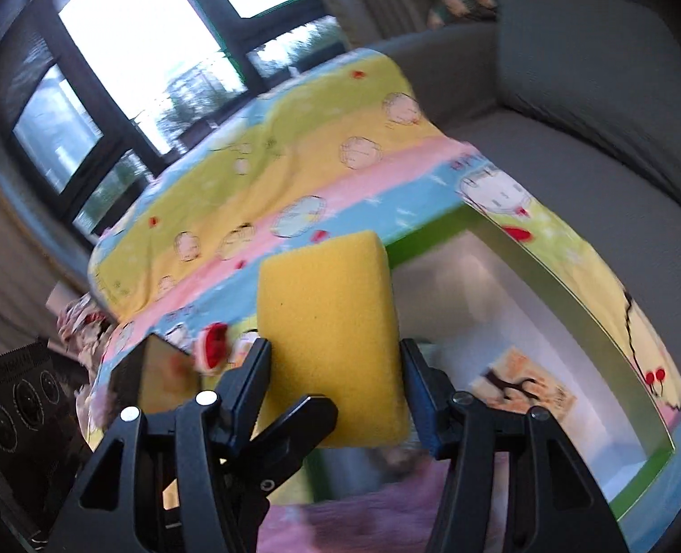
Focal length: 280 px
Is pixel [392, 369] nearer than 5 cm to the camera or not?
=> no
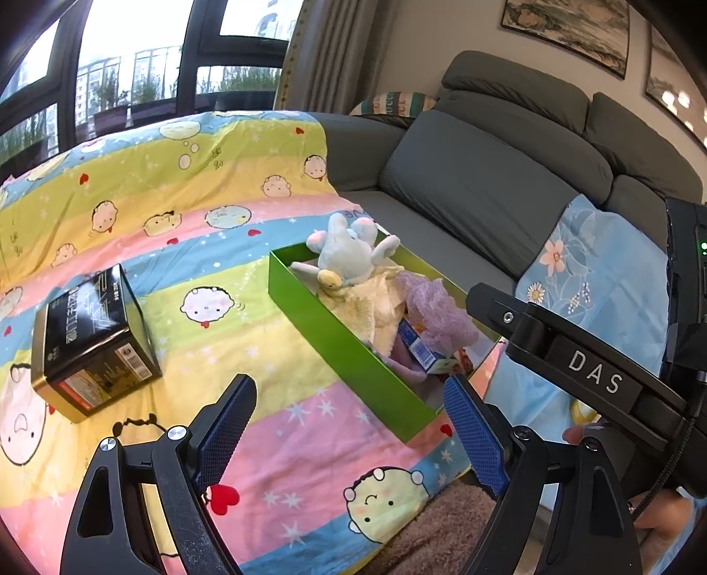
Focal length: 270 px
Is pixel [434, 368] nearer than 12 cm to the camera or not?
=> no
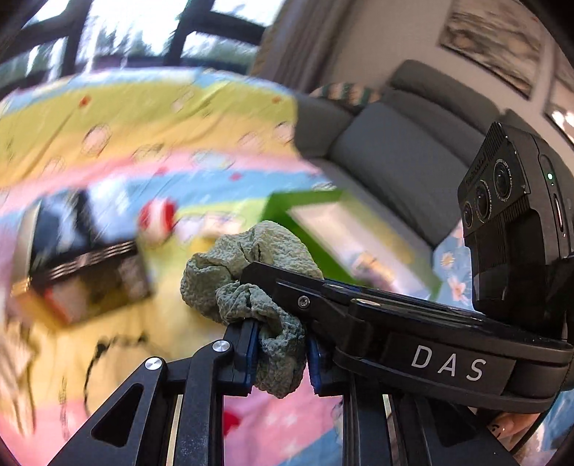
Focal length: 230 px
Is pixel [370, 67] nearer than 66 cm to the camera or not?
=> no
